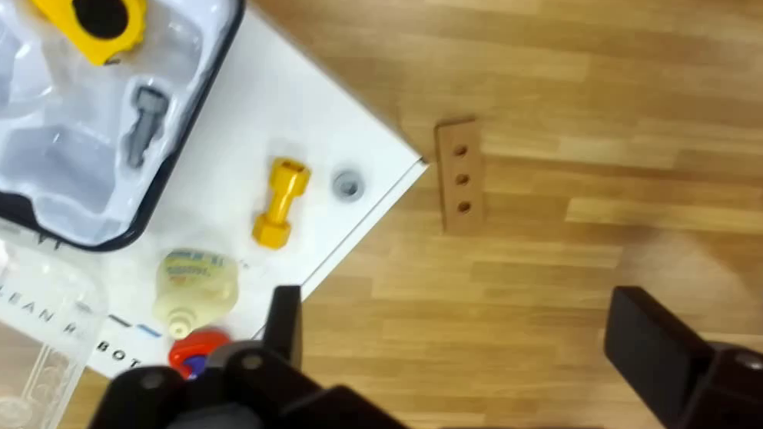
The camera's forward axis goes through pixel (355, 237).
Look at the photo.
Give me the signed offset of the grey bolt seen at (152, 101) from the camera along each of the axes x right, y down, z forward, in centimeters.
-12.1, -8.3, 34.2
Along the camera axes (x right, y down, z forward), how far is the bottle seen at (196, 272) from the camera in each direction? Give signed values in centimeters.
-11.3, 2.4, 40.8
